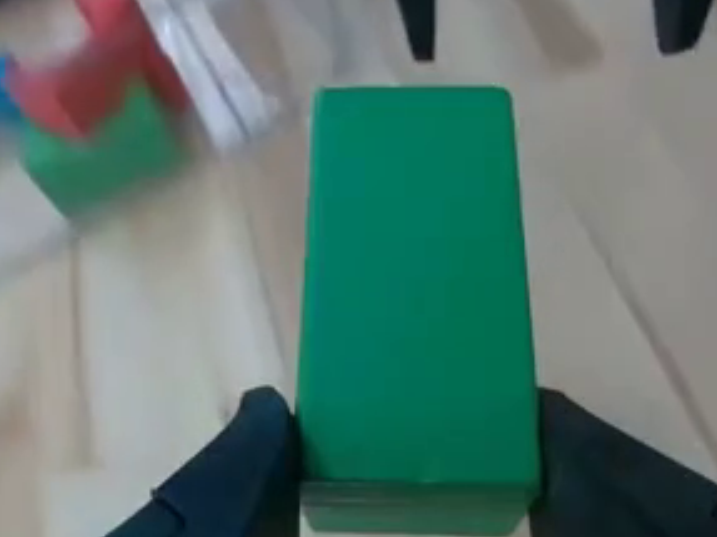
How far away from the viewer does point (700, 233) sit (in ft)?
0.957

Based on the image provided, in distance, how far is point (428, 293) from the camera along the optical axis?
10.7 cm

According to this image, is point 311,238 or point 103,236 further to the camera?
point 103,236

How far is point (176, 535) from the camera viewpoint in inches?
2.59

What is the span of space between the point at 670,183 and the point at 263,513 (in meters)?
0.270

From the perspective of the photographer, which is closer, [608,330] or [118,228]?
[608,330]

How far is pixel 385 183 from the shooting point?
115 millimetres

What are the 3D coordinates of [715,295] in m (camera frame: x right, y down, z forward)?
(0.121, 0.009, 0.277)

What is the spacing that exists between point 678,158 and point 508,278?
0.763ft

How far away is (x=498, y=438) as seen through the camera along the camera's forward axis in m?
0.098

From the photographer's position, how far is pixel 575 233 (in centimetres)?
30.3

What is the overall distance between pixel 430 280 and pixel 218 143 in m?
0.280

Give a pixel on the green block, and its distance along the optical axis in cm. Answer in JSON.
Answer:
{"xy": [415, 300], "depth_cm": 10.6}

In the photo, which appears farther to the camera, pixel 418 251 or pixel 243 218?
pixel 243 218

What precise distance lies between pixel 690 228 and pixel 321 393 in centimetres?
23.2

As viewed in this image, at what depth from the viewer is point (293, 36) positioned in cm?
40.3

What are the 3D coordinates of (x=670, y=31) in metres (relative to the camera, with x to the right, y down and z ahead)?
(0.060, -0.046, 0.160)

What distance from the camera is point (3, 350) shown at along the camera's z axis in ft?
1.080
